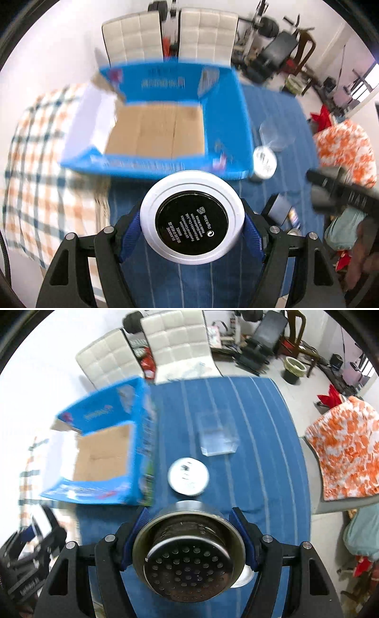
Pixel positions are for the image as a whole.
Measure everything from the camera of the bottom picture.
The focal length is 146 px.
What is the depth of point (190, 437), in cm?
31.1
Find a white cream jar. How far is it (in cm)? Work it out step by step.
Pixel: (188, 479)
Opposite edges: (169, 469), (207, 483)
Size in pixels = √((207 - 169)² + (483 - 469)²) = 40 px
Physical size ≈ 7.4 cm
Distance from the camera = focal length × physical size / size in pixels = 146 × 7.4 / 40 = 27.0 cm
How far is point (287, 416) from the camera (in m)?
0.287
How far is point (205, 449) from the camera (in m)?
0.299
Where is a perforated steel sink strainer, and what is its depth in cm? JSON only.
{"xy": [188, 559], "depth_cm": 6.4}
